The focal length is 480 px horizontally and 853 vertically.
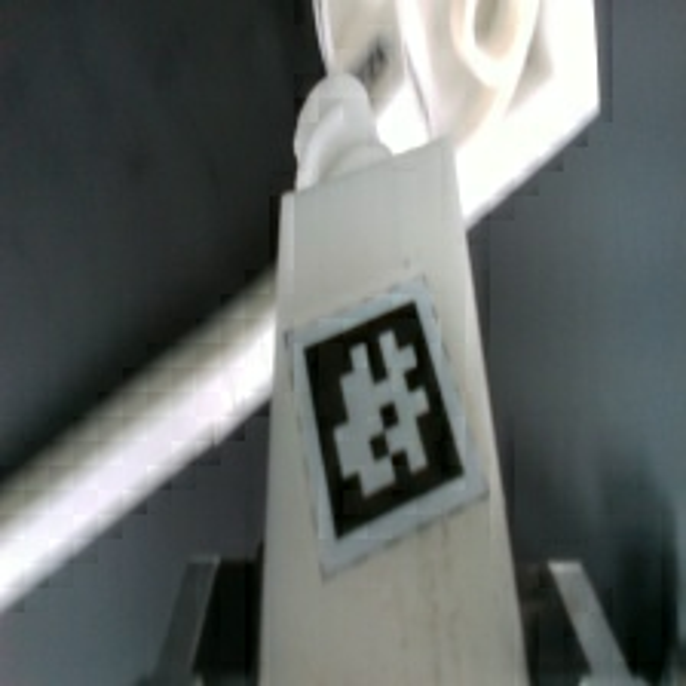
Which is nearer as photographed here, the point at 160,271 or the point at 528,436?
the point at 160,271

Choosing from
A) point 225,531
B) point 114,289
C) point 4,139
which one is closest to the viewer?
point 4,139

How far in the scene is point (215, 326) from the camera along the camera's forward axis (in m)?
0.266

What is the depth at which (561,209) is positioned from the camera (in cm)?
29.4

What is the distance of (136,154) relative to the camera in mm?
235

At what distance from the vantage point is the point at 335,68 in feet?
0.700

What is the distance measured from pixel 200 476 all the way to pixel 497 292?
192 mm

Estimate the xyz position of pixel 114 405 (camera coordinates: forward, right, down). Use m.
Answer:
(0.262, -0.126, 0.021)

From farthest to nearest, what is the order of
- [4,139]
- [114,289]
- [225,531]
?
[225,531] > [114,289] > [4,139]

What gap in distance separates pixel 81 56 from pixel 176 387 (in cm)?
9.7

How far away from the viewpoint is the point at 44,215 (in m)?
0.233

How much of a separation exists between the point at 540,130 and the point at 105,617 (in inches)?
11.81

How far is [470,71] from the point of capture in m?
0.248

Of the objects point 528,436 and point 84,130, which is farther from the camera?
point 528,436

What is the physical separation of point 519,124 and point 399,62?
92 millimetres

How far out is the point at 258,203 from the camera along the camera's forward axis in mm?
253

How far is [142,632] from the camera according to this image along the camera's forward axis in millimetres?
314

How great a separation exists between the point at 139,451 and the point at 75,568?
87 millimetres

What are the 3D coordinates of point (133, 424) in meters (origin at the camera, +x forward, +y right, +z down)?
(0.249, -0.110, 0.025)

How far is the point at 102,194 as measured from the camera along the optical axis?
0.237 metres

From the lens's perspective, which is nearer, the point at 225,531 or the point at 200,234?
the point at 200,234

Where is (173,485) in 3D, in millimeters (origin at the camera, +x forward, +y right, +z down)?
(289, -104, 50)

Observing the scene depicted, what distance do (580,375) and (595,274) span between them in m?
0.043
